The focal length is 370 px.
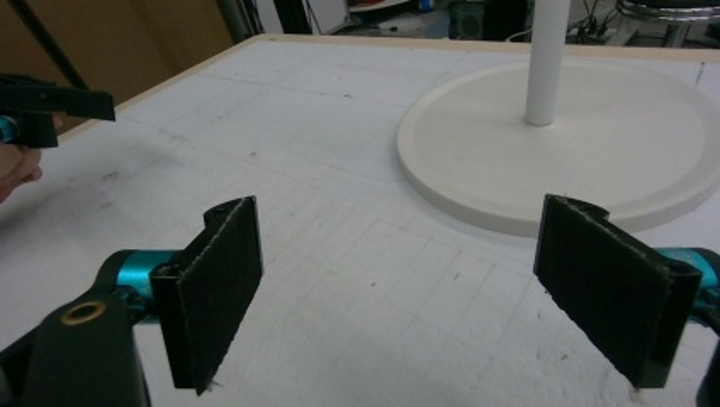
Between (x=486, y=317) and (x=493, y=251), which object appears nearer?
(x=486, y=317)

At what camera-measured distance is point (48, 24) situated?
145.9 centimetres

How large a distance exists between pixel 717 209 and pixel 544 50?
127mm

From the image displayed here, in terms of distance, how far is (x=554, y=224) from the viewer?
9.1 centimetres

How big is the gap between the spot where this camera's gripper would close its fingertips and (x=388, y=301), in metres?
0.091

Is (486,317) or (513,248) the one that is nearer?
(486,317)

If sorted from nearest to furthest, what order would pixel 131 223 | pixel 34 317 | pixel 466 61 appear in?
pixel 34 317 → pixel 131 223 → pixel 466 61

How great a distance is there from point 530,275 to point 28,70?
1.991m

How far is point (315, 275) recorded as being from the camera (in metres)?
0.215

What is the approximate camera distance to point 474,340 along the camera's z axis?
167 mm

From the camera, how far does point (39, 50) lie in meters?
1.474

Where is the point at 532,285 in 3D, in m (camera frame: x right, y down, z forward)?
(0.085, 0.041, 0.180)

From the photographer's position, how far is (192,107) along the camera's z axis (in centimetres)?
46.4

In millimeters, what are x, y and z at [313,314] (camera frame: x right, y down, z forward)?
(-25, 59, 195)

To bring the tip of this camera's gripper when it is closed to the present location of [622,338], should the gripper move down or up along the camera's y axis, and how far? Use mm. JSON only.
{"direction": "down", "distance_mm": 20}

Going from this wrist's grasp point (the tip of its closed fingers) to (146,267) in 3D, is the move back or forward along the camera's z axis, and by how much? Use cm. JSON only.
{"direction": "back", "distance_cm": 3.7}

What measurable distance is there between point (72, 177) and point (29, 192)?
0.043 m

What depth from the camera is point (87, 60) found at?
157.5 centimetres

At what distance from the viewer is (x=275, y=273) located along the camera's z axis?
223 millimetres

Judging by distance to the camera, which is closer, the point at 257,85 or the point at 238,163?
the point at 238,163

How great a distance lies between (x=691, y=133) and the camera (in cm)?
21.9

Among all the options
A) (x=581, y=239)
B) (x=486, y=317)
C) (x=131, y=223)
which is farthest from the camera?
(x=131, y=223)

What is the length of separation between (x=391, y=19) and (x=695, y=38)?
1750 mm

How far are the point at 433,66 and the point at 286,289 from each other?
0.296 m

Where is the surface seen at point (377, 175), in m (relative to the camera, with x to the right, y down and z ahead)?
(0.013, -0.020, 0.274)

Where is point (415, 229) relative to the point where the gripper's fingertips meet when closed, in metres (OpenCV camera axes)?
(0.025, 0.010, 0.113)

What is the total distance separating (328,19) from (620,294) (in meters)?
2.693
